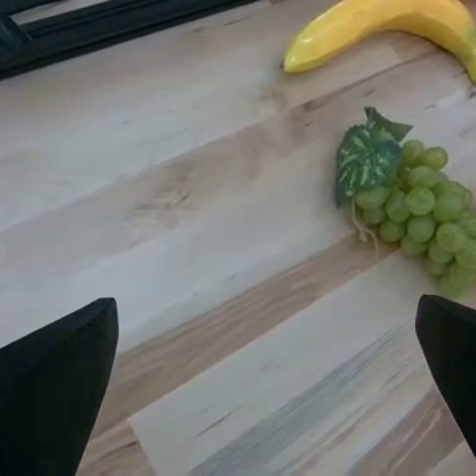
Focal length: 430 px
**Question:** How far left/right must the TCP travel to sit in line with the banana at (438, 20) in cm? Answer in JSON. Positive means right.
**Answer:** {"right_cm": 16.4}

**Question:** How far to go forward till I'm level with the banana at (438, 20) in cm? Answer in JSON.
**Answer:** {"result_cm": 30.1}

**Question:** Along the gripper frame's vertical axis, how far is the banana at (438, 20) from where the gripper points in cm? Answer in JSON. Use signs: + is up.
**Answer:** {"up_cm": 10.9}

